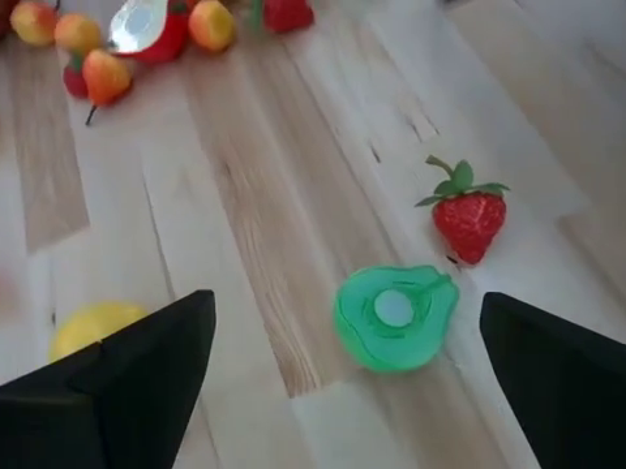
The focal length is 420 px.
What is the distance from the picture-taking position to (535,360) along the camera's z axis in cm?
8.3

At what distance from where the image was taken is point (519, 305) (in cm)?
9.2

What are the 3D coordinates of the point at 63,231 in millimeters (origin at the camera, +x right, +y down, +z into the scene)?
(-162, -2, 272)

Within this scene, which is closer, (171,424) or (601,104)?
(171,424)

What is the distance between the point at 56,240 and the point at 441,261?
237mm

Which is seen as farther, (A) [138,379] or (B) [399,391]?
(B) [399,391]

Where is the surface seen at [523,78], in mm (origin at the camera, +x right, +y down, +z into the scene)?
(119, -88, 240)

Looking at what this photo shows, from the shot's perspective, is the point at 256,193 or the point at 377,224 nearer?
the point at 377,224

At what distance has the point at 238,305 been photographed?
229 mm

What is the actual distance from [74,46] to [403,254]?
27.7cm

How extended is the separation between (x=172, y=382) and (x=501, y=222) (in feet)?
0.537

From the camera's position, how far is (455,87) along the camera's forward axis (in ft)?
0.812

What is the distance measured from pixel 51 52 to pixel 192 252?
0.229 meters

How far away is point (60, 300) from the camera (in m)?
0.254

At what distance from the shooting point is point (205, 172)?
0.264 metres

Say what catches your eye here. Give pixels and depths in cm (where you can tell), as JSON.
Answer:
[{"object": "strawberry", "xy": [466, 216], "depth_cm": 19.2}, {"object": "lemon", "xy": [102, 330]}]

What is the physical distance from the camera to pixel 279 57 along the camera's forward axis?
11.18 inches

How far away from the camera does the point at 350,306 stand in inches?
7.30
